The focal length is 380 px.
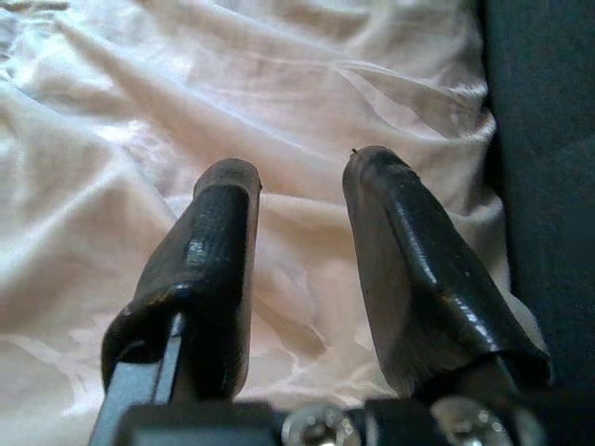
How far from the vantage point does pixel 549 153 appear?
0.245 m

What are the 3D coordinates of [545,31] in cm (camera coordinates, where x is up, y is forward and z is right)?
(13.3, 25.9, 17.3)

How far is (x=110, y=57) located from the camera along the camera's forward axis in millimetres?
239

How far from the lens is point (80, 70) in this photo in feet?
0.775

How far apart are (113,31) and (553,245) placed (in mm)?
322

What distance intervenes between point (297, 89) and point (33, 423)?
230 millimetres

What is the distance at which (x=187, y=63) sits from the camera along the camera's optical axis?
0.775ft

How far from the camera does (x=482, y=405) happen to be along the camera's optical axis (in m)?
0.061

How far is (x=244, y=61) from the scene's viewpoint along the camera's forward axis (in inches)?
9.69

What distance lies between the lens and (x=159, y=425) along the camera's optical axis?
0.175ft

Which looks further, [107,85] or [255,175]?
[107,85]

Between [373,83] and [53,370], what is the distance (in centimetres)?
25.6

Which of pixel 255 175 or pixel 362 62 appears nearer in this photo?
pixel 255 175

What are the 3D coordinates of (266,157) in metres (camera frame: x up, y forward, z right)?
(0.036, 0.218, -0.020)

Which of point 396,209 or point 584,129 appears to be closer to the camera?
point 396,209

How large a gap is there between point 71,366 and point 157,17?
0.223 m

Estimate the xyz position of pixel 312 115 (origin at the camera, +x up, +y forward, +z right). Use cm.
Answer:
(6.8, 24.3, 0.9)

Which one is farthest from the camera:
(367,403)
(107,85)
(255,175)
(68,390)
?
(107,85)

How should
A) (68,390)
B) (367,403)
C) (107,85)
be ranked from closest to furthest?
(367,403)
(68,390)
(107,85)

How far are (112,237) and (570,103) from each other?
0.281 metres

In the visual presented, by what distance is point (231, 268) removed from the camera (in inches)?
2.45

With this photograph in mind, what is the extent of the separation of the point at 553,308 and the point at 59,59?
35.5cm

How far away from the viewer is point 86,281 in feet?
0.593
